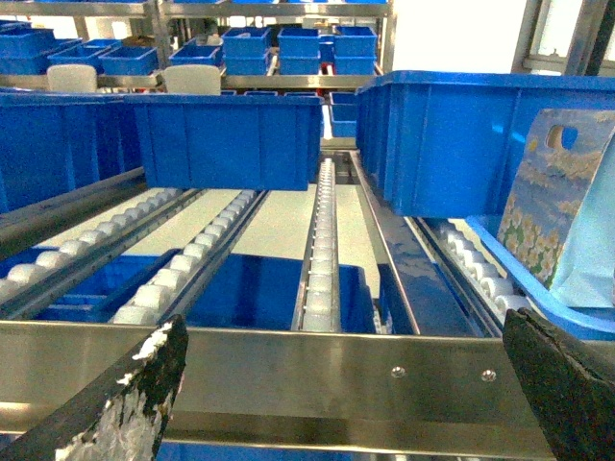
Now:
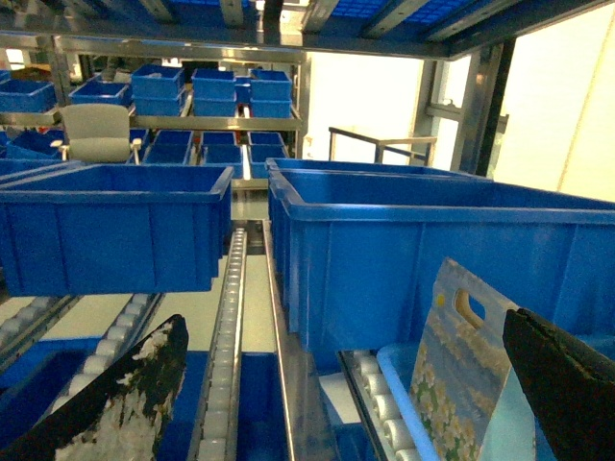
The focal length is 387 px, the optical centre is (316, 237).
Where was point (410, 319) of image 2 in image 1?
[499, 190]
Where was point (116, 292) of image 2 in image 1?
[230, 187]
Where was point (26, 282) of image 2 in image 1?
[160, 175]
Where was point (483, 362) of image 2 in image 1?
[572, 173]
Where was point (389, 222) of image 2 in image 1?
[485, 89]
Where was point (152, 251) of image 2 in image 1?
[259, 150]
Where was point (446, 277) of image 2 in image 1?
[540, 124]
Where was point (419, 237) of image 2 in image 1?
[513, 105]
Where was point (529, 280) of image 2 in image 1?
out of view
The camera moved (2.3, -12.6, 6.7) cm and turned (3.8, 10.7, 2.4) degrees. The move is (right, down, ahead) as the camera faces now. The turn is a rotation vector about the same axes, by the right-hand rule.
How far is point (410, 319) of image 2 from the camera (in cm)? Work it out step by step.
Match in image 1: (499, 190)
Lens distortion: small
With the camera's turn undone = (499, 190) rotated by (-3.8, -10.7, -2.4) degrees = (415, 213)
Disparity in y = 213 - 319 = -106 px
Pixels from centre = 213 - 237 = -24 px
Depth = (focal length * move down - pixels from centre * move ahead) / disparity = (387 * (-12.6) - (-24) * 6.7) / (-106) = (-4876.2 - (-160.8)) / (-106) = -4715.4 / (-106) = 44.5 cm
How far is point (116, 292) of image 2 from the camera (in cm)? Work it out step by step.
Match in image 1: (230, 187)
Lens distortion: small
With the camera's turn undone = (230, 187) rotated by (-3.8, -10.7, -2.4) degrees = (149, 216)
Disparity in y = 216 - 292 = -76 px
Pixels from centre = 216 - 237 = -21 px
Depth = (focal length * move down - pixels from centre * move ahead) / disparity = (387 * (-12.6) - (-21) * 6.7) / (-76) = (-4876.2 - (-140.7)) / (-76) = -4735.5 / (-76) = 62.3 cm
